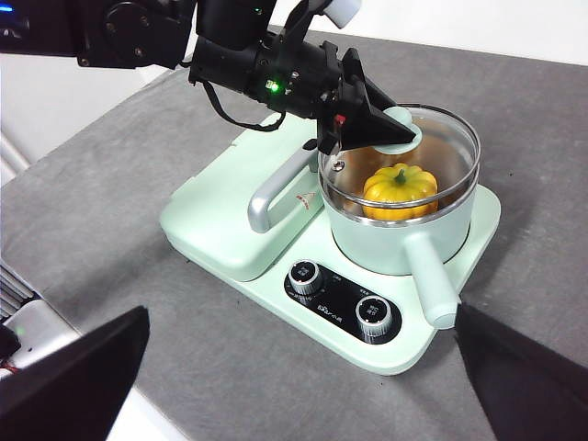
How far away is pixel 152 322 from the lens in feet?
1.728

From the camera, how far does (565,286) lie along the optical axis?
44.4 centimetres

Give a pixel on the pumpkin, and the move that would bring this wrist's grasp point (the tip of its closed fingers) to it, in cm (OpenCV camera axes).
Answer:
[400, 190], offset (10.4, -6.0, 31.6)

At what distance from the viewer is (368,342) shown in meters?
0.391

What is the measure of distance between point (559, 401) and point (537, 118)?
0.648m

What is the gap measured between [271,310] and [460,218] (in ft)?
0.720

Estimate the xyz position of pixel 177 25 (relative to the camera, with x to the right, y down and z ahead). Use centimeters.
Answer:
(-9.2, -14.5, 31.1)

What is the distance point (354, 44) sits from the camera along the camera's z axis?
35.03 inches

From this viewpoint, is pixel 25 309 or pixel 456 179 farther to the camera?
pixel 25 309

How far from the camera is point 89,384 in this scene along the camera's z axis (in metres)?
0.094

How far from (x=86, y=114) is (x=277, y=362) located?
4.611 feet

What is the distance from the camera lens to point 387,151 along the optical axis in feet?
1.299

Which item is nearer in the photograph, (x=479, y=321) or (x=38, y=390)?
(x=38, y=390)

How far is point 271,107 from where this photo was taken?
14.14 inches

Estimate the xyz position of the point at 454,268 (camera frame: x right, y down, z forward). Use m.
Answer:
(0.156, 0.051, 0.423)

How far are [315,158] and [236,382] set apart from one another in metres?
0.267

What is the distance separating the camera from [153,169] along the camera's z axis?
74.2cm

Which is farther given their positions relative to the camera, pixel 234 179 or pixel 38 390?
pixel 234 179
